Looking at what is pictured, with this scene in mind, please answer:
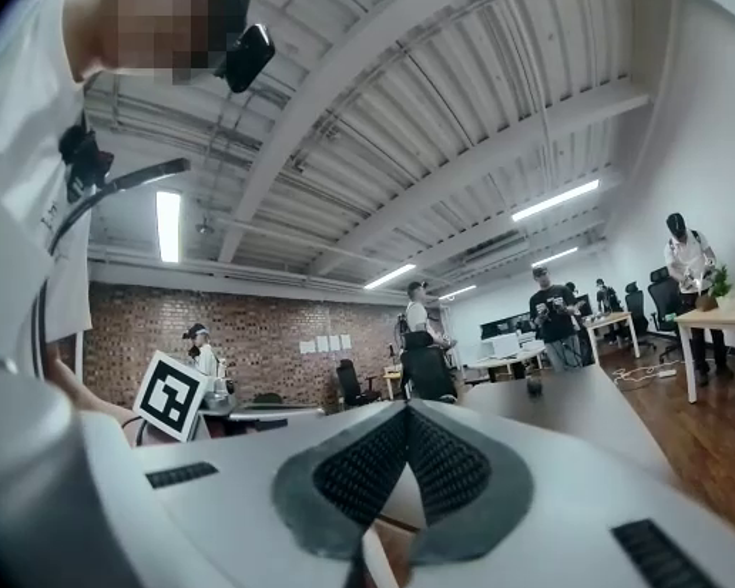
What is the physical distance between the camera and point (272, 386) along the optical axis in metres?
3.296

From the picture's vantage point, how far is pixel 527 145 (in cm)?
149.6

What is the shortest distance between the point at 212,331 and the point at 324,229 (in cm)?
227.0

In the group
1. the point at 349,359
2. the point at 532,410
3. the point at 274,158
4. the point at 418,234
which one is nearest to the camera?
the point at 532,410

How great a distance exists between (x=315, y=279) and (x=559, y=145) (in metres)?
4.237

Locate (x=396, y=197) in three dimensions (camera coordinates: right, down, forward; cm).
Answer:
(35.4, -127.1, 264.4)

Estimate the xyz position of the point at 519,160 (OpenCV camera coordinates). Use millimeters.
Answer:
(1838, -1722, 2009)

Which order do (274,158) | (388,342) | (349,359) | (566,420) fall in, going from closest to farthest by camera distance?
(566,420)
(274,158)
(349,359)
(388,342)

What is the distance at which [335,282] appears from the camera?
4168 millimetres

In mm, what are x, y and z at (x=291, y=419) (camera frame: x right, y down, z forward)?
(-83, 129, 204)

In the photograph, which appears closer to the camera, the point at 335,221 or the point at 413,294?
the point at 413,294

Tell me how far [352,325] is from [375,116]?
4023mm

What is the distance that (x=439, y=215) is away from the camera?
10.375ft

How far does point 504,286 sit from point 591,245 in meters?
2.453

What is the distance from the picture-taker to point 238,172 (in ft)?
6.320

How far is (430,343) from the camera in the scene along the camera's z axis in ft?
6.436

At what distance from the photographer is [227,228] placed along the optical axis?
2.361m

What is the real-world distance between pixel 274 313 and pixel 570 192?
4.767m

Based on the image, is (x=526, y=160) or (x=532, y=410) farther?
(x=526, y=160)

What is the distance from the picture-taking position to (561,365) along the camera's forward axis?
1536 millimetres

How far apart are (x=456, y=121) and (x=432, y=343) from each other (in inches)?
86.45

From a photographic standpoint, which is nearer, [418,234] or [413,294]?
[413,294]

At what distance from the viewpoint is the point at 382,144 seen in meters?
1.885
